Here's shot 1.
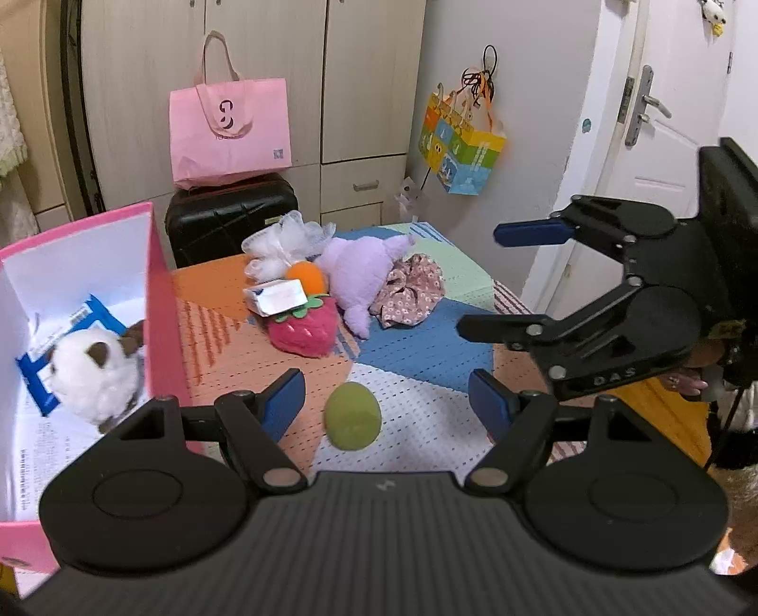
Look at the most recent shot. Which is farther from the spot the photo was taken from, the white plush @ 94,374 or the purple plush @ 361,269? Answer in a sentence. When the white plush @ 94,374 and the purple plush @ 361,269 are compared by camera distance, the farther is the purple plush.
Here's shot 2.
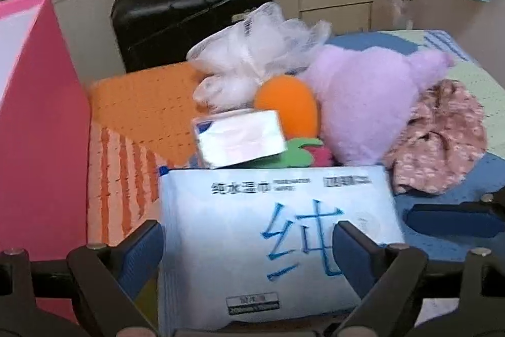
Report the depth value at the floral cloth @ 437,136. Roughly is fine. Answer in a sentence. The scene depth at the floral cloth @ 437,136 is 22 cm.
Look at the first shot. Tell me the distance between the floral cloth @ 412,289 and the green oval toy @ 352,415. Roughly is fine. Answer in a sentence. The 3D distance between the floral cloth @ 412,289 and the green oval toy @ 352,415 comes to 15 cm.
